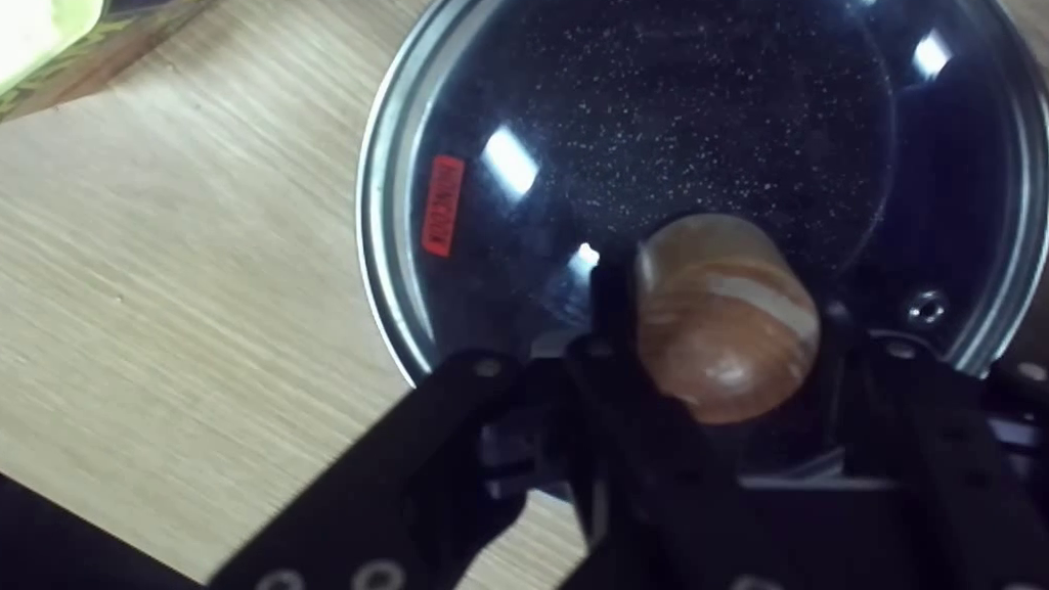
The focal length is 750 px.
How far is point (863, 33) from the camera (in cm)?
17.1
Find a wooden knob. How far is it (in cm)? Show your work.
Location: (727, 310)
Edge pixels: (661, 229), (775, 406)
Apparent size = √((775 - 661)² + (406 - 229)²) = 211 px
True size ≈ 4.2 cm
Distance = focal length × true size / apparent size = 750 × 4.2 / 211 = 14.9 cm
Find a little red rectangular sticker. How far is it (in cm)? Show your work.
Location: (449, 169)
Edge pixels: (433, 254), (450, 156)
Apparent size = √((450 - 433)² + (254 - 156)²) = 99 px
True size ≈ 2.4 cm
Distance = focal length × true size / apparent size = 750 × 2.4 / 99 = 18.2 cm
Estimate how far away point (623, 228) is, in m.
0.182
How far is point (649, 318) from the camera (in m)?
0.142
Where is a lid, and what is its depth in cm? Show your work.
Location: (718, 46)
Edge pixels: (369, 128), (1047, 116)
Apparent size = √((1047 - 369)² + (128 - 116)²) = 678 px
True size ≈ 15.7 cm
Distance = focal length × true size / apparent size = 750 × 15.7 / 678 = 17.4 cm
